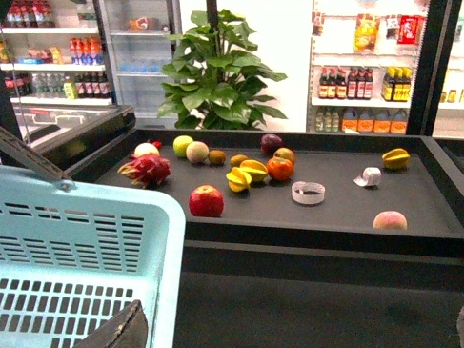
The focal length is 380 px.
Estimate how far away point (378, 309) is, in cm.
75.7
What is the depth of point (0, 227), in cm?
43.2
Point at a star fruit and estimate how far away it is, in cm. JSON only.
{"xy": [396, 158], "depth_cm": 136.2}
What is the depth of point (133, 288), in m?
0.521
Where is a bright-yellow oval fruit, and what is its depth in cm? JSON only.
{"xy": [252, 169], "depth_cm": 124.3}
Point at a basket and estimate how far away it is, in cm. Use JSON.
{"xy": [52, 277], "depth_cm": 50.2}
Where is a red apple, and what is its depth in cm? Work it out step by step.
Location: (205, 200)
Edge pixels: (189, 200), (224, 200)
Size in pixels = 224 − 189 = 35 px
Actual size ≈ 9.6 cm
Depth = focal length × actual size / size in pixels = 380 × 9.6 / 35 = 104.2 cm
